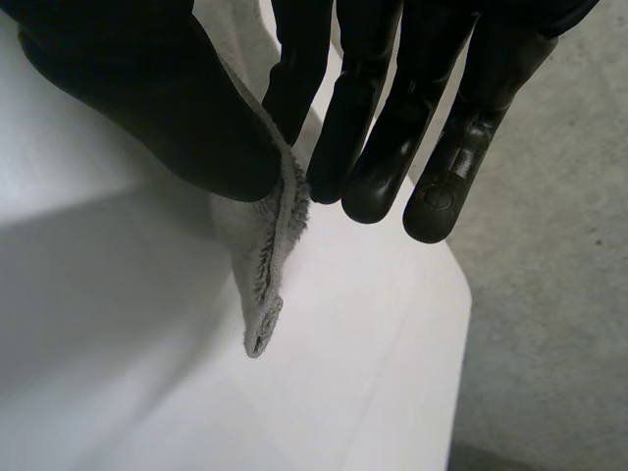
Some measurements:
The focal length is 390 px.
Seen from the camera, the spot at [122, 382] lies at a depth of 19cm.
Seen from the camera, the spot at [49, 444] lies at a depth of 16cm.
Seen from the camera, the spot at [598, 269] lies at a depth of 61cm.
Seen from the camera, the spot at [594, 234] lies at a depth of 60cm.
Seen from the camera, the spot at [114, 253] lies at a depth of 21cm.
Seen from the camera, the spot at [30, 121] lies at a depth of 19cm.
